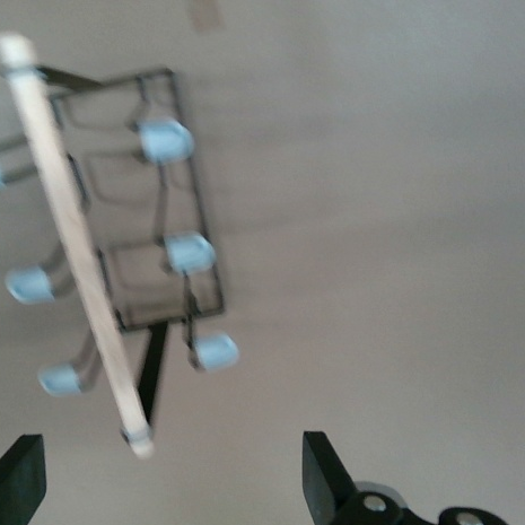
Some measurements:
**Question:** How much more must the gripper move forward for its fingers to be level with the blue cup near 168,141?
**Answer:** 9.2 cm

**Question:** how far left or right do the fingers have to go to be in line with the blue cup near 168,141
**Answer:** left 0.9 cm

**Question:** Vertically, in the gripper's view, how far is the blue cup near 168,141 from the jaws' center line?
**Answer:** up 13.0 cm

